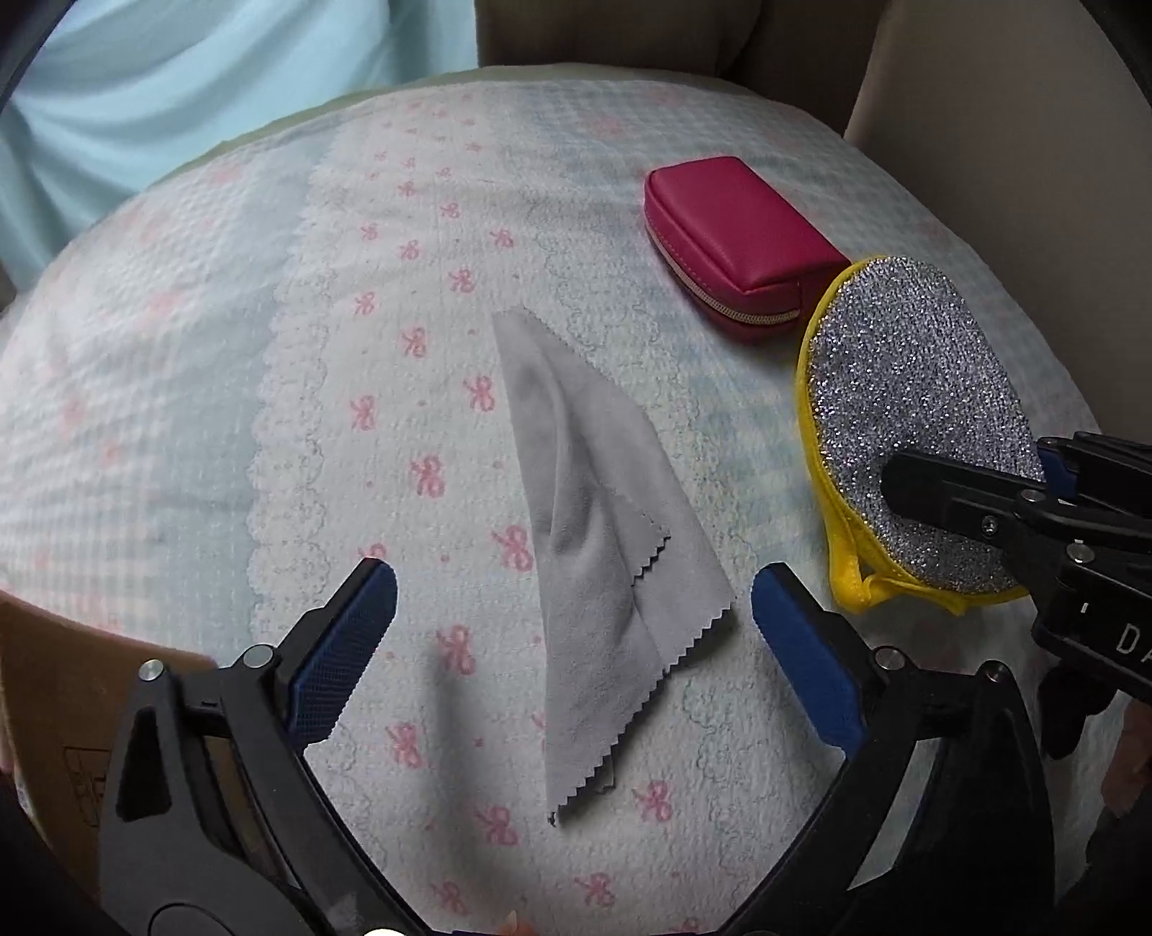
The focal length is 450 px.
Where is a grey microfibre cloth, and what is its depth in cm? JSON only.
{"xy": [605, 504], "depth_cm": 14.5}
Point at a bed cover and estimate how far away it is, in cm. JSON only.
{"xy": [215, 359], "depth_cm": 16.6}
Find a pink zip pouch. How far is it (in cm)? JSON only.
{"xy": [734, 238], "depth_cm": 16.5}
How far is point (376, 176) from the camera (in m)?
0.24
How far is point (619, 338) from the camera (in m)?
0.18
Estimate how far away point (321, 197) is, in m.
0.23
